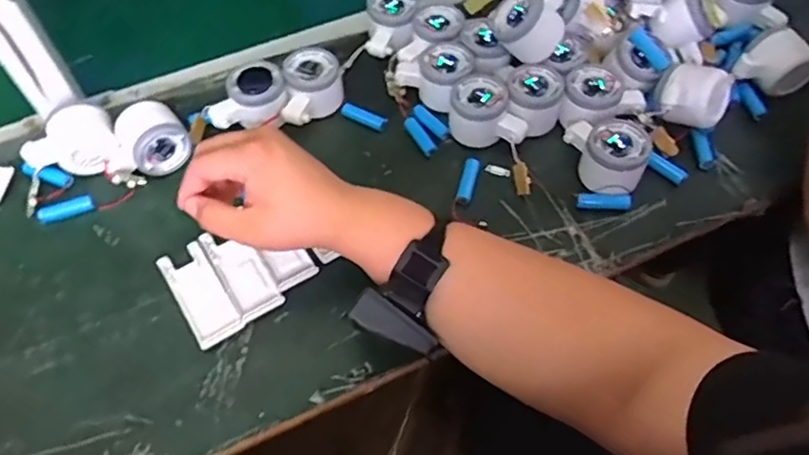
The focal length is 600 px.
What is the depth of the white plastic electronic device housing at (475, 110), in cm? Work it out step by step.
Opposite edges: (478, 73), (478, 148)
True size: about 7.8 cm
Size in the image = 148 - 73 = 75 px
Depth = focal length * true size / size in the image = 600 * 7.8 / 75 = 62.4 cm
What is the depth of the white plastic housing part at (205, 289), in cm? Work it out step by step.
Opposite edges: (165, 255), (212, 346)
True size: about 9.1 cm
Size in the image = sqrt((212 - 165)^2 + (346 - 255)^2) = 102 px
Depth = focal length * true size / size in the image = 600 * 9.1 / 102 = 53.5 cm
